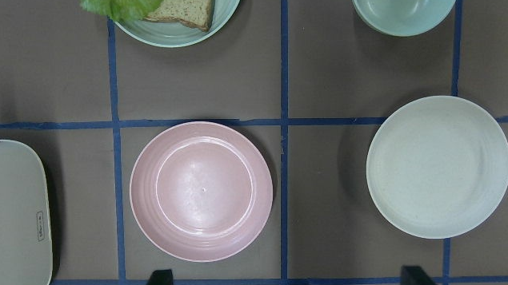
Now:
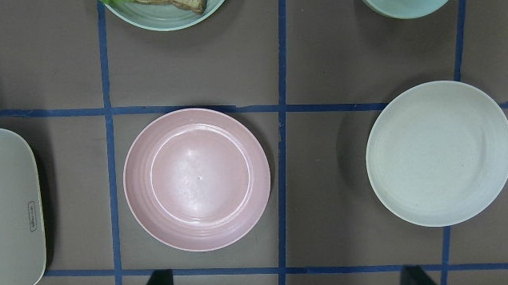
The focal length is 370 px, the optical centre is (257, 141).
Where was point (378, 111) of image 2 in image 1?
[377, 125]
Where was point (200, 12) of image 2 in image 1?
[205, 29]
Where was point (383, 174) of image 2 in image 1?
[383, 186]
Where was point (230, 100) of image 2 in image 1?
[233, 113]
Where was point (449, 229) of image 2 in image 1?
[449, 241]
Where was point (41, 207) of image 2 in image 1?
[49, 217]
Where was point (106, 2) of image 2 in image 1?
[116, 20]
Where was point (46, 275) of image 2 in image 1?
[51, 284]
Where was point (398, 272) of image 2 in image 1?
[399, 284]
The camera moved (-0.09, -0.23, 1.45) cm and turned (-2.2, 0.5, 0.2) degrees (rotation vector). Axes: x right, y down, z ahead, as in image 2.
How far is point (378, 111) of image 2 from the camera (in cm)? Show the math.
Match in image 1: (377, 125)
Lens distortion: small
Without the rotation = (377, 125) rotated by (2.2, -0.5, -0.2) degrees = (374, 110)
Disparity in x = 374 - 378 = -4 px, too small to triangulate
Estimated depth ≈ 52.1 cm
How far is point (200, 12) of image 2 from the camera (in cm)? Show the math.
Match in image 1: (205, 29)
Lens distortion: small
Without the rotation = (205, 29) rotated by (2.2, -0.5, -0.2) degrees = (201, 13)
Disparity in x = 201 - 200 = 1 px, too small to triangulate
Estimated depth ≈ 48.5 cm
